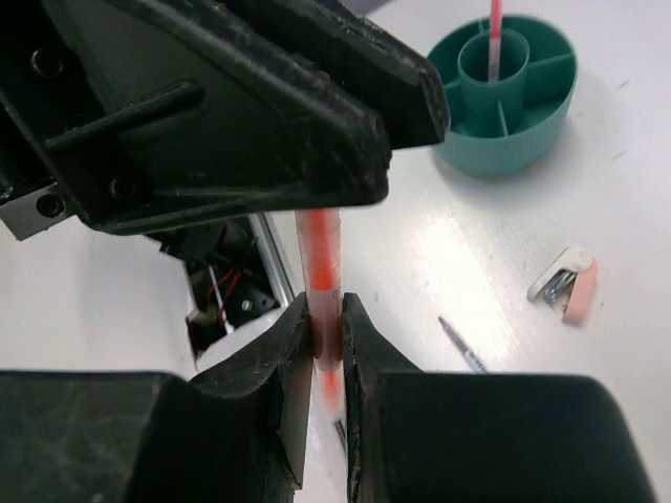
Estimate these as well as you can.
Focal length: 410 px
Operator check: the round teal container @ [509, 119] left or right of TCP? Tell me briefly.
right

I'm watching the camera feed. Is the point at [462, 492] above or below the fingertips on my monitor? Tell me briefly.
In the camera image, the point at [462, 492] is below the fingertips.

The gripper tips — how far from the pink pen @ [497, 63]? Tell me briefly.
That's about 35.2cm.

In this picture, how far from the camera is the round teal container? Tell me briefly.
42.0cm or so.

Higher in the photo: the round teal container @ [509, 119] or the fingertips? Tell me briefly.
In the photo, the round teal container @ [509, 119] appears higher than the fingertips.

